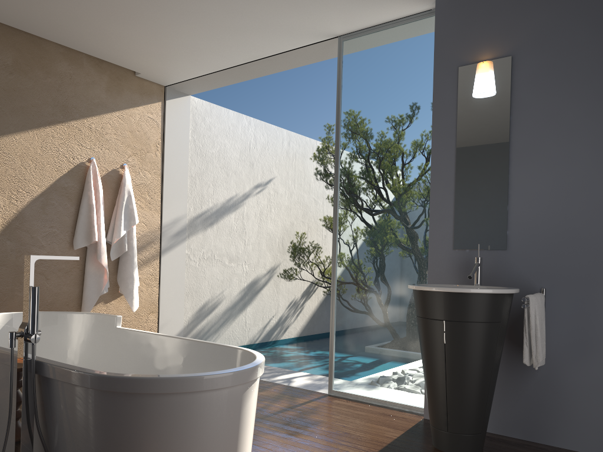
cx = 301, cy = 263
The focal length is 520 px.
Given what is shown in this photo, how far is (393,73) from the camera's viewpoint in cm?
406

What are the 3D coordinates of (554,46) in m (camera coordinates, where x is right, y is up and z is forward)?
(1.58, 1.36, 3.25)

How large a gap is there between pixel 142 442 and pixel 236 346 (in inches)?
31.8

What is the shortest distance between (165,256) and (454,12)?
148 inches

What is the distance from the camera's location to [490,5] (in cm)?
350

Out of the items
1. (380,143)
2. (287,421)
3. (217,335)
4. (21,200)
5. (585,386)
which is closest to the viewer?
(585,386)

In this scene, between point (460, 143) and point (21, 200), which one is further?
point (21, 200)

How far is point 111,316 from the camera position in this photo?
3.39 meters

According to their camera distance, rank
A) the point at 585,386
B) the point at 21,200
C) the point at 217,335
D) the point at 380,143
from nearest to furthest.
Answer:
the point at 585,386
the point at 380,143
the point at 21,200
the point at 217,335

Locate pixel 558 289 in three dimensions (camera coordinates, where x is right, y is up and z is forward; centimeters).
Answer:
(159, -16, 321)

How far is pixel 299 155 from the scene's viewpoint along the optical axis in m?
7.69

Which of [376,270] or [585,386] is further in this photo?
[376,270]

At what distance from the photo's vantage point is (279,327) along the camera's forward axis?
24.3 feet

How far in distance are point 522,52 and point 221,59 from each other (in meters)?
2.74

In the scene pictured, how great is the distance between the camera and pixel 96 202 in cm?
501

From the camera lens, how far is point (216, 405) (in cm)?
208

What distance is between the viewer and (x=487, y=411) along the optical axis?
3032 millimetres

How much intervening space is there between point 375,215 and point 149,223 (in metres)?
2.67

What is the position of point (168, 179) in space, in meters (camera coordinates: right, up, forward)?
(-1.48, 0.94, 5.79)

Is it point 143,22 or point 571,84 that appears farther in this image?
point 143,22

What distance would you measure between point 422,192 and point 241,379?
2323mm

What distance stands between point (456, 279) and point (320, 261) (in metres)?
3.85

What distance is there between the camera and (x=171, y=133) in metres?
5.80
